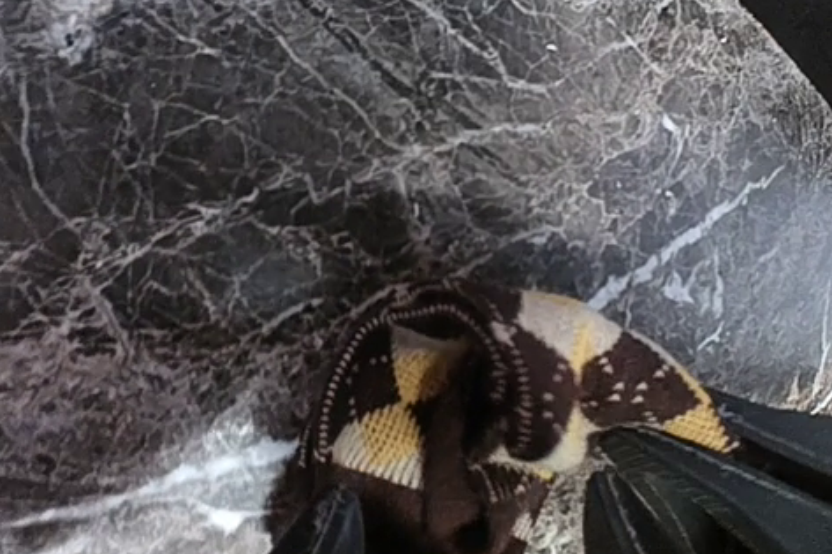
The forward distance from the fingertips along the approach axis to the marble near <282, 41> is 5 cm.
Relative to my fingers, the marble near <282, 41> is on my left.
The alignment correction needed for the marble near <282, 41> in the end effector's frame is 4 cm left and 7 cm up.
